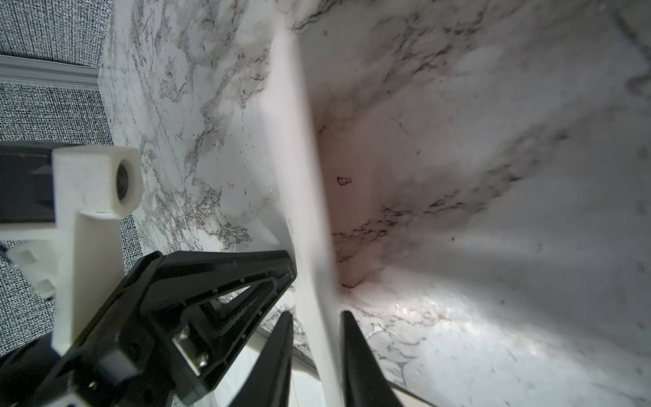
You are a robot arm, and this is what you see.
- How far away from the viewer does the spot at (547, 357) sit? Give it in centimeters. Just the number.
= 8.0
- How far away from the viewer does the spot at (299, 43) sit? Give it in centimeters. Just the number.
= 12.8
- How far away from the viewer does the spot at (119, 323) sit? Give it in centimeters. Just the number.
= 9.8
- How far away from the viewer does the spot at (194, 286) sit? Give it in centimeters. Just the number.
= 12.2
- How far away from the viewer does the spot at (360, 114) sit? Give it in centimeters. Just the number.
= 11.0
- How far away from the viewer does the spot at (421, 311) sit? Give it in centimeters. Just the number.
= 10.9
